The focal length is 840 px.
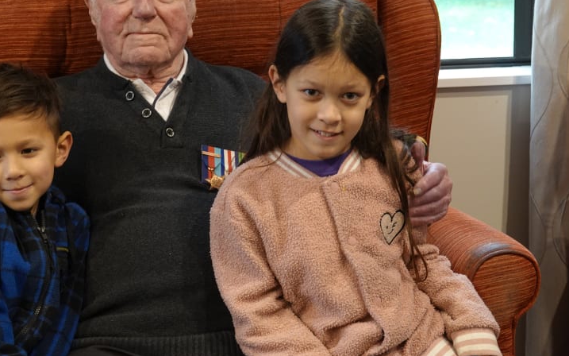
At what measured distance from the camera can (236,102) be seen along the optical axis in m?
1.79

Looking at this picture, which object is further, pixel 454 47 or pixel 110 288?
pixel 454 47

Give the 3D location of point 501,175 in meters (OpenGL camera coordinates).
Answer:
(0.64, 0.01, -2.50)

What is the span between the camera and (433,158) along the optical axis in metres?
2.47

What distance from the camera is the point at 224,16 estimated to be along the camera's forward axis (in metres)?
1.92

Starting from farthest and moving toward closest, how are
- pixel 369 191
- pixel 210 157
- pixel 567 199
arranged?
1. pixel 567 199
2. pixel 210 157
3. pixel 369 191

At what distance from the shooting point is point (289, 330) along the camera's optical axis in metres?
1.39

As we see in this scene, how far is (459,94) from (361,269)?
1.17m

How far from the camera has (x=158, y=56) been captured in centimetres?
172

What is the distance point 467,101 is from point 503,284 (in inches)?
39.6

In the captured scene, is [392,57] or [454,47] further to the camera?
[454,47]

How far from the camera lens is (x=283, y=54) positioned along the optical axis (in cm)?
139

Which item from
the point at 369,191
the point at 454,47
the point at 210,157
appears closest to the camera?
the point at 369,191

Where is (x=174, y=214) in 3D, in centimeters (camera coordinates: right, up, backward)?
(-21, -7, -162)

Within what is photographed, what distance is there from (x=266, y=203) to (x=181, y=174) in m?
0.30

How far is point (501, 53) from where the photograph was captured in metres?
2.77

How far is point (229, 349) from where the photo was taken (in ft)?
5.02

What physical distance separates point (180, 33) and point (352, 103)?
54cm

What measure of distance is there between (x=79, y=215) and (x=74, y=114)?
0.23 metres

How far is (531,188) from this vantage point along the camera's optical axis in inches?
93.9

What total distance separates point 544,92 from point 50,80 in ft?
4.46

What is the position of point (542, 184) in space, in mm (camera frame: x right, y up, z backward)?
(711, -18, -2348)

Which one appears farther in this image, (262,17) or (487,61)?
(487,61)
